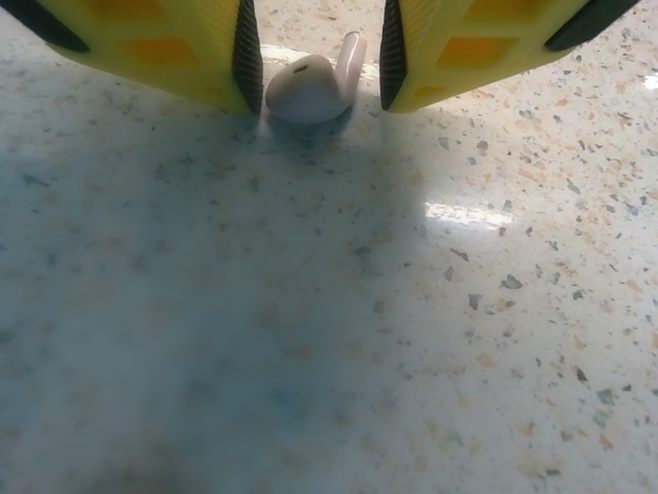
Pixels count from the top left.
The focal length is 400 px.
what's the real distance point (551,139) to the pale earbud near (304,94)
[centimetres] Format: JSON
{"value_cm": 6.4}
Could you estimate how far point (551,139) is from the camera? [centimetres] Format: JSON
{"value_cm": 10.1}
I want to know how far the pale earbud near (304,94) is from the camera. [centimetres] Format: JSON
{"value_cm": 8.6}
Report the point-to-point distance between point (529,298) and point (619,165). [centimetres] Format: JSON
{"value_cm": 4.9}
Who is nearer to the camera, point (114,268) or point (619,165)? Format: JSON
{"value": "point (114,268)"}
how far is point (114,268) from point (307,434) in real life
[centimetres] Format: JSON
{"value_cm": 4.5}
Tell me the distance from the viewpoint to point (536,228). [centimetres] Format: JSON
{"value_cm": 8.9}
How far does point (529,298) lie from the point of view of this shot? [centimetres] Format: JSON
{"value_cm": 8.2}
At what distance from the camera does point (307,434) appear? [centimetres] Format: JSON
{"value_cm": 6.6}
